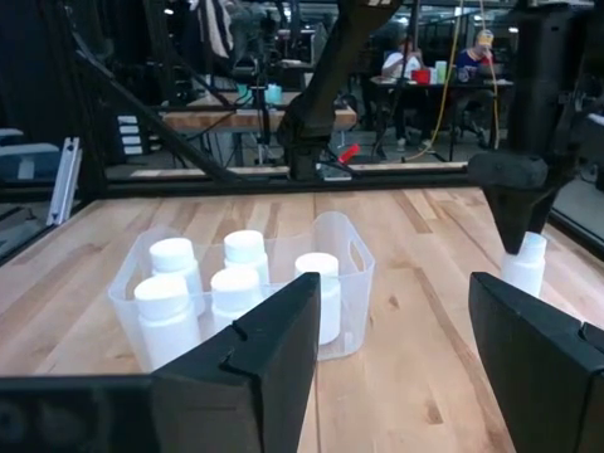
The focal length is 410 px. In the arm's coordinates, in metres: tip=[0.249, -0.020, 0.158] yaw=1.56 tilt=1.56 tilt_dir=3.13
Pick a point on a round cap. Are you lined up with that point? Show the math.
Round cap: pixel (170, 251)
Spot straight below the gripper: below the picture
Gap right in the picture ≈ -0.153 m
Gap up in the picture ≈ 0.171 m
Picture right, in the arm's axes = (cos(yaw), sin(yaw)) = (cos(1.56), sin(1.56)) = (0.011, 1.000)
Picture up, in the arm's axes = (-sin(yaw), cos(yaw)) = (-1.000, 0.011)
Move = gap right × picture right + gap up × picture up = -0.153 × (0.011, 1.000) + 0.171 × (-1.000, 0.011) = (-0.173, -0.151) m
Target = tip + move = (0.249, -0.020) + (-0.173, -0.151) = (0.076, -0.171) m
Distance to move = √((-0.173)² + (-0.151)²) = 0.230 m
Lined up (within 0.02 m)? 0.230 ≥ 0.02, so no
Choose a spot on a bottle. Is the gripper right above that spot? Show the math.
Bottle: pixel (167, 318)
Spot straight below the gripper: below the picture
Gap right in the picture ≈ -0.151 m
Gap up in the picture ≈ 0.144 m
Picture right, in the arm's axes = (cos(yaw), sin(yaw)) = (cos(1.56), sin(1.56)) = (0.011, 1.000)
Picture up, in the arm's axes = (-sin(yaw), cos(yaw)) = (-1.000, 0.011)
Move = gap right × picture right + gap up × picture up = -0.151 × (0.011, 1.000) + 0.144 × (-1.000, 0.011) = (-0.146, -0.149) m
Target = tip + move = (0.249, -0.020) + (-0.146, -0.149) = (0.103, -0.169) m
Distance to move = √((-0.146)² + (-0.149)²) = 0.209 m
Lined up (within 0.02 m)? 0.209 ≥ 0.02, so no
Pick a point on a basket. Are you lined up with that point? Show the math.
Basket: pixel (332, 238)
Spot straight below the gripper: below the picture
Gap right in the picture ≈ -0.048 m
Gap up in the picture ≈ 0.302 m
Picture right, in the arm's axes = (cos(yaw), sin(yaw)) = (cos(1.56), sin(1.56)) = (0.011, 1.000)
Picture up, in the arm's axes = (-sin(yaw), cos(yaw)) = (-1.000, 0.011)
Move = gap right × picture right + gap up × picture up = -0.048 × (0.011, 1.000) + 0.302 × (-1.000, 0.011) = (-0.303, -0.045) m
Target = tip + move = (0.249, -0.020) + (-0.303, -0.045) = (-0.054, -0.065) m
Distance to move = √((-0.303)² + (-0.045)²) = 0.306 m
Lined up (within 0.02 m)? 0.306 ≥ 0.02, so no
